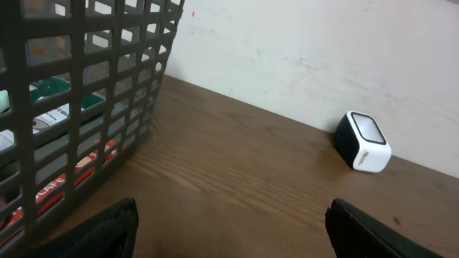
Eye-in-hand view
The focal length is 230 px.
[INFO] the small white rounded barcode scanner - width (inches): 5.4
